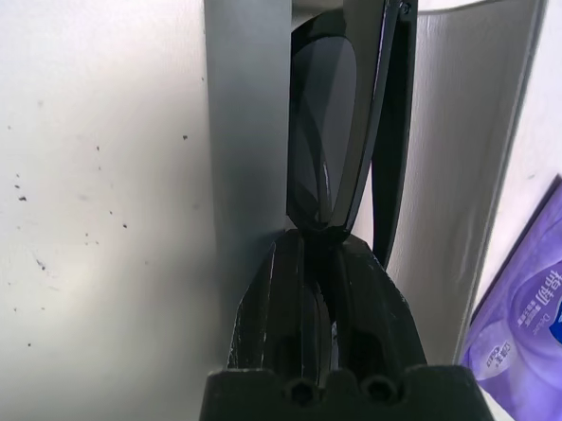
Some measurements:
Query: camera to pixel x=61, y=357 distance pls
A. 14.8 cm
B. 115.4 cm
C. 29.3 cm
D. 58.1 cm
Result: A
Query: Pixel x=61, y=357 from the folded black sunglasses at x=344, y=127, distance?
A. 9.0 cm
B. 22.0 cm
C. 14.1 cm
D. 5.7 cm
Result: C
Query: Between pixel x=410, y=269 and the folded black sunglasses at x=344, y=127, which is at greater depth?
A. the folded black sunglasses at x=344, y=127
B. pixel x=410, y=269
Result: B
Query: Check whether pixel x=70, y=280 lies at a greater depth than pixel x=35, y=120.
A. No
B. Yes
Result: B
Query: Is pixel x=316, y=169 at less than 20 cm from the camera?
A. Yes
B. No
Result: A
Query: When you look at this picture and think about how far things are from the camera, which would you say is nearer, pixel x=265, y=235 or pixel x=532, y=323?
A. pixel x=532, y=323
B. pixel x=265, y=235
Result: B
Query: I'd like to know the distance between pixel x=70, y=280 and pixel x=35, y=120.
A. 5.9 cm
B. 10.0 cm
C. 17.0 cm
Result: A
